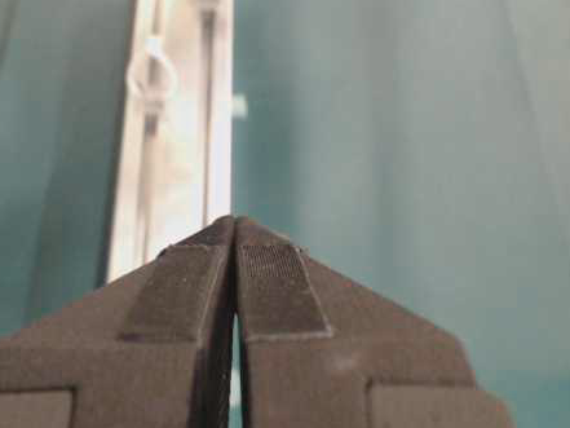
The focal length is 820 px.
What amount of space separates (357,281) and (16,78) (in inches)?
9.70

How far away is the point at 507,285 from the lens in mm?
447

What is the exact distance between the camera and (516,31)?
1.864 feet

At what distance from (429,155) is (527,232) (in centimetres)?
7.3

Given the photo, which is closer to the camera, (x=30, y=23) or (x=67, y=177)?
(x=67, y=177)

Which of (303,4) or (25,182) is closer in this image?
(25,182)

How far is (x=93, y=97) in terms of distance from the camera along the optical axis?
500 millimetres

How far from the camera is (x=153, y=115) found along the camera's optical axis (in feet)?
1.521

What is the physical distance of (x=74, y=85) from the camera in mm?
505

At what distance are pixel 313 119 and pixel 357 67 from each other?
0.182 ft

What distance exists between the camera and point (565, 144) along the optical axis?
0.511 m

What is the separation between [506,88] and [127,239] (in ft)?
0.878

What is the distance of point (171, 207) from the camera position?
1.450ft

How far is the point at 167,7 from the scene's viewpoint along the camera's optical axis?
0.536m

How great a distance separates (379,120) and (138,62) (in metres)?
0.151

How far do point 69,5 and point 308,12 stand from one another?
0.531 ft

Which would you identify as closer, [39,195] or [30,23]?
[39,195]

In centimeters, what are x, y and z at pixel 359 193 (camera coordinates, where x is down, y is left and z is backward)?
(-1.2, -4.3, -47.5)

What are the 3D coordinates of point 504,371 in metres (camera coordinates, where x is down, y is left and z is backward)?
(0.079, -0.109, -0.416)

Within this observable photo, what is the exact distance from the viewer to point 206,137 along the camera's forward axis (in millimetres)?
476

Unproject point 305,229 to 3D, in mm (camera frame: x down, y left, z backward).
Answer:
(9, -11, -457)
